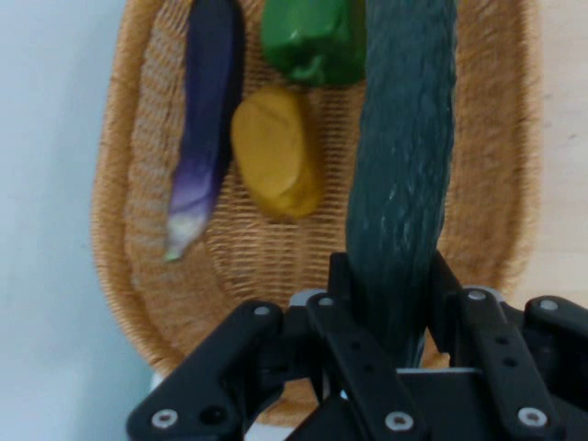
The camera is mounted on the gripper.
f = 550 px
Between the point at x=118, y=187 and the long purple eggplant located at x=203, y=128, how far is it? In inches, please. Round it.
3
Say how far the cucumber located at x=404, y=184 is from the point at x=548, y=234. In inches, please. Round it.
8
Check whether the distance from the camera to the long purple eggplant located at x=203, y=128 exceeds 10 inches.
Yes
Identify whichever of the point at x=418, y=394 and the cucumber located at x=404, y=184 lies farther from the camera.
cucumber located at x=404, y=184
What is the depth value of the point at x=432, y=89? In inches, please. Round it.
6
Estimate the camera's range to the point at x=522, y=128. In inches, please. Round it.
11
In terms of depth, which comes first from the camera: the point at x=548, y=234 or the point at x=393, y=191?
point at x=393, y=191
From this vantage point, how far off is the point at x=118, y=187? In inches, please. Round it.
14
